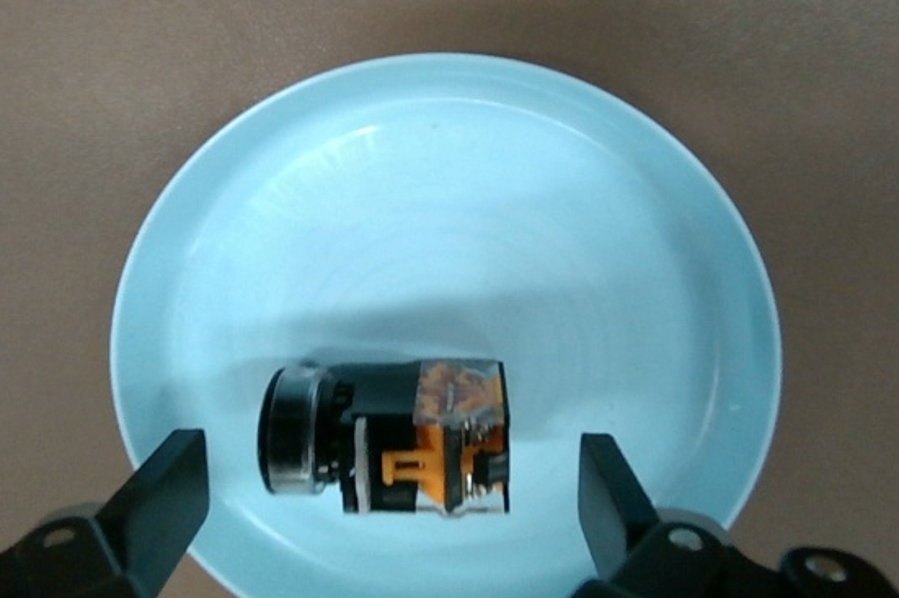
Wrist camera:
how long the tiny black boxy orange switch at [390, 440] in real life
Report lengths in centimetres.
Around 6.5cm.
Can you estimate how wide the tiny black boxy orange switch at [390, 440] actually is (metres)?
Around 0.040m.
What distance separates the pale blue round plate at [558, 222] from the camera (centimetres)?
Around 17.7cm.
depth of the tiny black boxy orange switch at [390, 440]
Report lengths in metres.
Around 0.162m.
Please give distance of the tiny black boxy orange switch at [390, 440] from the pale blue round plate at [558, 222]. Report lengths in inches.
Around 2.9in.
